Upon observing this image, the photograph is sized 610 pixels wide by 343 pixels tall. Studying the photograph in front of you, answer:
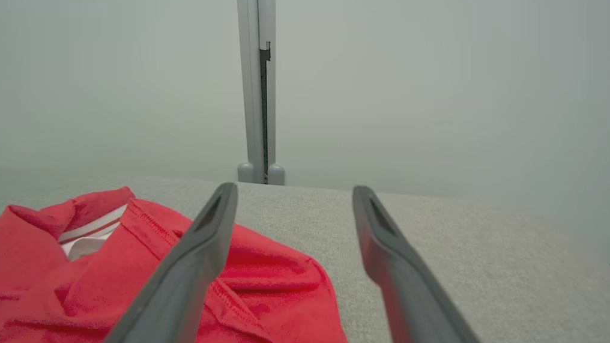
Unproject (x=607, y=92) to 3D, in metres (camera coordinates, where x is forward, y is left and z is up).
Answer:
(0.513, -0.542, 0.142)

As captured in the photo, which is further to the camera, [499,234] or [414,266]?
[499,234]

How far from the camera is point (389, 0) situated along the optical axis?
1.618 ft

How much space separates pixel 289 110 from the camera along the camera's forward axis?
60.3 cm

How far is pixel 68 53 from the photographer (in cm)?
58.2

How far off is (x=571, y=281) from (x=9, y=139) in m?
1.093

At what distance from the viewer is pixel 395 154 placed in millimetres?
622

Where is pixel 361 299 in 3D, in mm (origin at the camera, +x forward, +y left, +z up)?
(226, -44, -99)

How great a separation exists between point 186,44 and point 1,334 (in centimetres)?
52.9

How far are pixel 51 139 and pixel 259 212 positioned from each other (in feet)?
2.244

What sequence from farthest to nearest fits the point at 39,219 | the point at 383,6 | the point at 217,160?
the point at 217,160
the point at 383,6
the point at 39,219

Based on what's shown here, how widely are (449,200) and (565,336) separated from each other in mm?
194

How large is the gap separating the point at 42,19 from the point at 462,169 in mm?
904

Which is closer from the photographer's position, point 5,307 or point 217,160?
point 5,307

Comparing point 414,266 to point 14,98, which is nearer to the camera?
point 414,266

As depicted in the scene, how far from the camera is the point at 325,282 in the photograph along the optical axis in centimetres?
22.3

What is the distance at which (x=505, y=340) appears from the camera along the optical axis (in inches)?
8.01

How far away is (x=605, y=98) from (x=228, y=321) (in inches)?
28.25

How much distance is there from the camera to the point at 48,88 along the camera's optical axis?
62.2cm

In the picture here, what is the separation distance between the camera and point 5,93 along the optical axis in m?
0.636

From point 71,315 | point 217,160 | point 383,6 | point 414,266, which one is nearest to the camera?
point 414,266

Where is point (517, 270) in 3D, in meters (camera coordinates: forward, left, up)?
(0.266, -0.196, -0.090)

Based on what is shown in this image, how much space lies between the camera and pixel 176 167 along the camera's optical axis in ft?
2.258
